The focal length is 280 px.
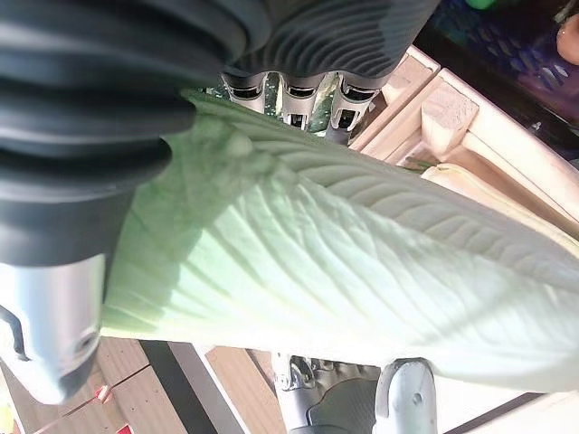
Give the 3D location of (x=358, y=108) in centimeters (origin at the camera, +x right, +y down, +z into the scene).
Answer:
(4.2, -6.0, 14.3)

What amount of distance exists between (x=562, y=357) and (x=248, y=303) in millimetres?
138

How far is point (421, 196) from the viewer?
0.100 meters

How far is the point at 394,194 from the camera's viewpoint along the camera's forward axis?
9.5cm

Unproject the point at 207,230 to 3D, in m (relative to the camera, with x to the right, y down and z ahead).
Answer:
(-0.021, 0.000, 0.089)

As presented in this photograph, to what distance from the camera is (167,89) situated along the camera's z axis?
0.057 meters

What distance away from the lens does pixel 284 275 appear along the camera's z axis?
3.65 inches

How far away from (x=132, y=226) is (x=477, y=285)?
12.2 cm

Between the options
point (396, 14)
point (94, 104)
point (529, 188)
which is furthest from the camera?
point (529, 188)

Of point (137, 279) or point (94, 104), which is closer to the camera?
point (94, 104)

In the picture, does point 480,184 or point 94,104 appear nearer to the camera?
point 94,104

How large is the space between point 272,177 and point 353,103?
0.079m

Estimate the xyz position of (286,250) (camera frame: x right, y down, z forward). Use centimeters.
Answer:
(0.3, 0.7, 8.9)

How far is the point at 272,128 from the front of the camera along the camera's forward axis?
0.089 m

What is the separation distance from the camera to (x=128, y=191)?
61 millimetres

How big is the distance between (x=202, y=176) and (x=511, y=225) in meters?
0.115

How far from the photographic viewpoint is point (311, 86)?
0.131 meters

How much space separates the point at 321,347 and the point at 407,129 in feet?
0.878

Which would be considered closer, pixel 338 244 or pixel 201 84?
pixel 201 84

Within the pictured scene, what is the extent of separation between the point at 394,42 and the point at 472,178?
11.72 inches

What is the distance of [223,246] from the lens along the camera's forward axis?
0.089 metres

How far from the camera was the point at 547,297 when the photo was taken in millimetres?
109

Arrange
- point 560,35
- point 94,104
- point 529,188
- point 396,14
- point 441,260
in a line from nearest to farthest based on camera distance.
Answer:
1. point 94,104
2. point 396,14
3. point 441,260
4. point 529,188
5. point 560,35
